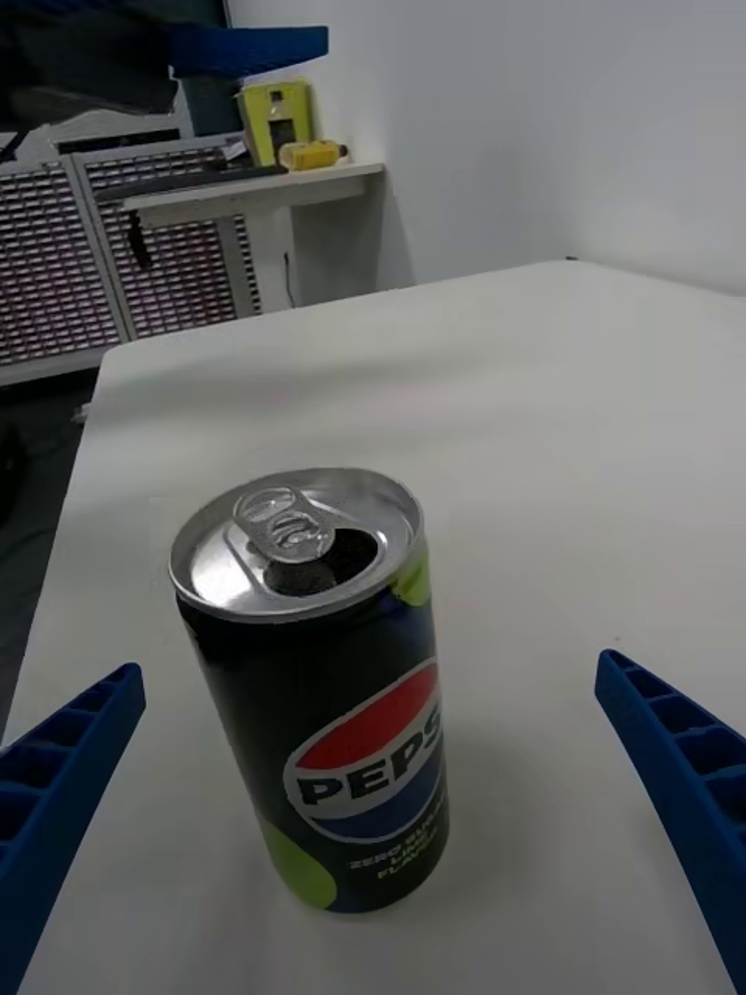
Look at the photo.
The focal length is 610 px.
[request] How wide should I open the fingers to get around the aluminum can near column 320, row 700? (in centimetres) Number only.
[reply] 4.9
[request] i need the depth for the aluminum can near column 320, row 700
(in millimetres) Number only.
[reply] 113
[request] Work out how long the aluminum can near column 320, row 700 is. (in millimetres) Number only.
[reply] 112
